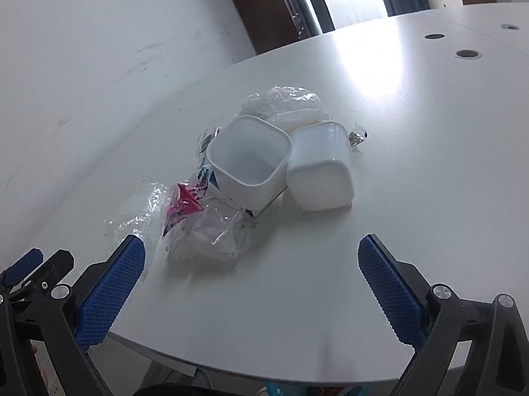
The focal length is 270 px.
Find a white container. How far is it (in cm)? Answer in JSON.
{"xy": [249, 154], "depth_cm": 23.6}
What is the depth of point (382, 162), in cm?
25.3
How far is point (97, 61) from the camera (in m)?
0.840
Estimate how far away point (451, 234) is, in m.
0.151
